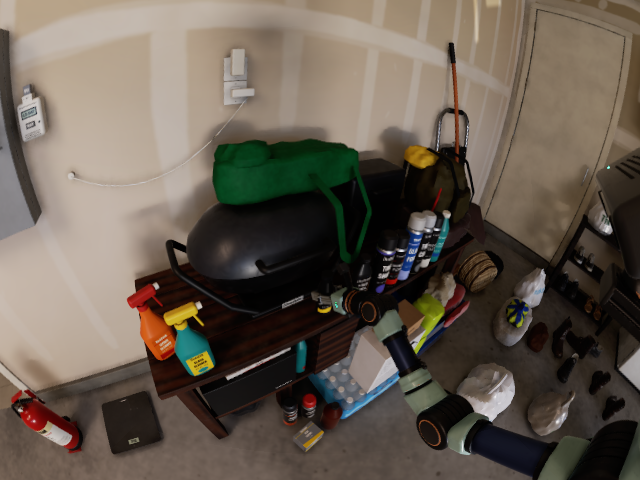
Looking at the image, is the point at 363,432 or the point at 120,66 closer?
the point at 120,66

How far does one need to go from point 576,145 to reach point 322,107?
7.972ft

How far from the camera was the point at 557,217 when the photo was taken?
6.457 feet

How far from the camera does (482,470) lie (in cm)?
83.9

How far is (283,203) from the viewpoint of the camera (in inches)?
31.42

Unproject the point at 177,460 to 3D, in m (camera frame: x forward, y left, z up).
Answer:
(0.834, 0.651, -1.007)

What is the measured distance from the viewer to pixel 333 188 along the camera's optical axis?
111.9 centimetres

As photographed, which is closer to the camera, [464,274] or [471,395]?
[471,395]

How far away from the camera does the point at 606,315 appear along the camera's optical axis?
1.570m

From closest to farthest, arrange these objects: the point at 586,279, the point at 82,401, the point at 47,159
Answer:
1. the point at 47,159
2. the point at 82,401
3. the point at 586,279

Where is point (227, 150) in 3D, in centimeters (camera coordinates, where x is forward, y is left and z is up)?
(68.4, 25.1, 24.3)

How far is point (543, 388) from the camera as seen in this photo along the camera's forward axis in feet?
3.859

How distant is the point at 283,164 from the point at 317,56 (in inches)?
20.55

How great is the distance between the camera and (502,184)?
2418 mm

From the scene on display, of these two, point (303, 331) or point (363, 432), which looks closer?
point (303, 331)

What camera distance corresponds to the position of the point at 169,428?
0.956m

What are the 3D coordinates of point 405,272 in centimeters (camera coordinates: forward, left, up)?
(101.1, -32.9, -12.5)

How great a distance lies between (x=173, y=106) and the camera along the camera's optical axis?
71.6 cm

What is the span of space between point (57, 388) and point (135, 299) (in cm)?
123.8

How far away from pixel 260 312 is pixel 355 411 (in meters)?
0.767

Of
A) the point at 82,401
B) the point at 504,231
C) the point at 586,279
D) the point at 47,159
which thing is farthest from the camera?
the point at 504,231

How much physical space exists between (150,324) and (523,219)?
3129 millimetres

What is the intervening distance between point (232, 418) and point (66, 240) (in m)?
1.062
